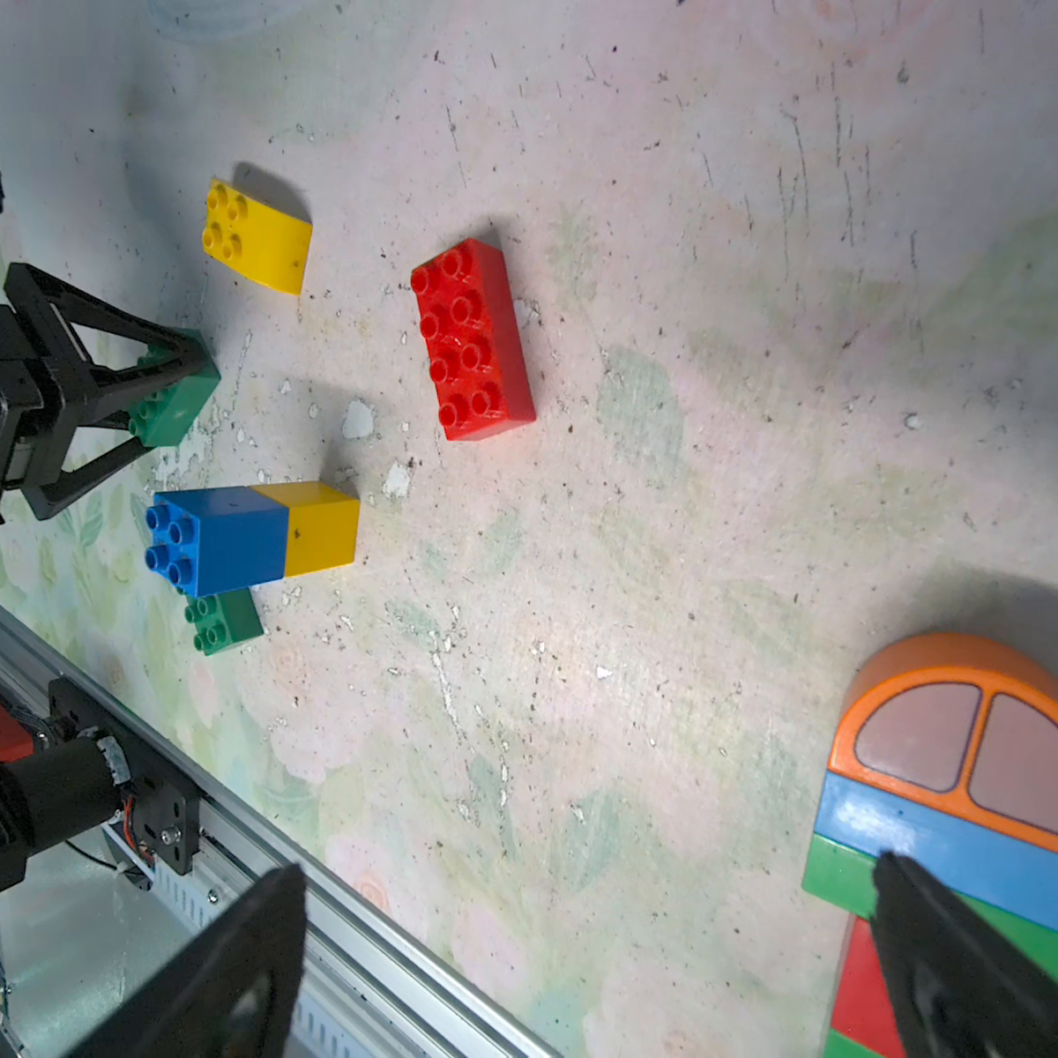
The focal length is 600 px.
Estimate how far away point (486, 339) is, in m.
0.224
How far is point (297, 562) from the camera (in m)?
0.279
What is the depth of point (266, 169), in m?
0.297
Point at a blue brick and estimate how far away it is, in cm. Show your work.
Pixel: (217, 531)
Edge pixels: (213, 489), (221, 592)
Span in pixels = √((221 − 213)² + (592 − 489)²) = 103 px
Actual span ≈ 4.2 cm
Depth = focal length × actual span / span in pixels = 600 × 4.2 / 103 = 24.5 cm
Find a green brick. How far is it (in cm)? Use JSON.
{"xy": [840, 868], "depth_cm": 17.2}
